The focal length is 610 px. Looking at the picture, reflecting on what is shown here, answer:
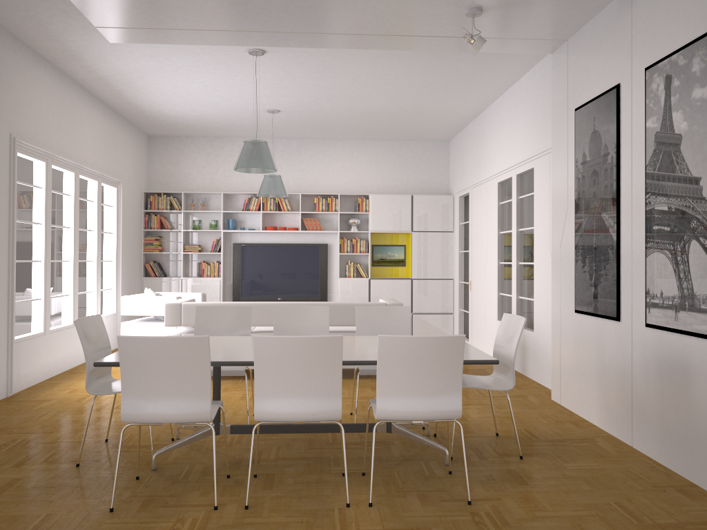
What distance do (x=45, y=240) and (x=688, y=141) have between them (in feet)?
20.3

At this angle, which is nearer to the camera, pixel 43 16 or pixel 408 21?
pixel 408 21

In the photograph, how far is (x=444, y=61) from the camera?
21.9 feet

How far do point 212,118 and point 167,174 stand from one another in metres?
1.91

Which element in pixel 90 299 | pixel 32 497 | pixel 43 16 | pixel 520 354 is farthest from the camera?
pixel 90 299

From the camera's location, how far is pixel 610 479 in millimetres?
3721

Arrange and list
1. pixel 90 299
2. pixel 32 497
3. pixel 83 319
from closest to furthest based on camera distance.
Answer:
1. pixel 32 497
2. pixel 83 319
3. pixel 90 299

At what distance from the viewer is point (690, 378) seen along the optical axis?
12.1 feet

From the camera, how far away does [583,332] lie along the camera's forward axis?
17.0 feet

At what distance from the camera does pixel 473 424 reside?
16.2 feet

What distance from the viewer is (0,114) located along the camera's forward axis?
18.7ft

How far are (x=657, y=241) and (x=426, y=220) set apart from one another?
6.73m

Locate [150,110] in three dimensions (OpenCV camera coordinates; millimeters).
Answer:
(-2966, -2071, 8961)

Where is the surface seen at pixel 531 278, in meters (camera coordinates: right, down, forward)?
(2.04, 0.30, 7.00)

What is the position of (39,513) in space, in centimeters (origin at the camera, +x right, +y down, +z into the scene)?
(-164, 136, 318)

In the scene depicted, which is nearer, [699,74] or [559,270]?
[699,74]

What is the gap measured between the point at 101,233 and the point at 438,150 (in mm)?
5923

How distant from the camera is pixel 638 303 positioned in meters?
4.29

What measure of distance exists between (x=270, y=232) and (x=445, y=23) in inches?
248

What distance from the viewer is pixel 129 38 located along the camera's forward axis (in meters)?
5.54

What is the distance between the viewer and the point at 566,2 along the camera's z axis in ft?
15.5

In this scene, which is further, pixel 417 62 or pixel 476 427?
pixel 417 62

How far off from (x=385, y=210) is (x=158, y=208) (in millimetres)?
3904
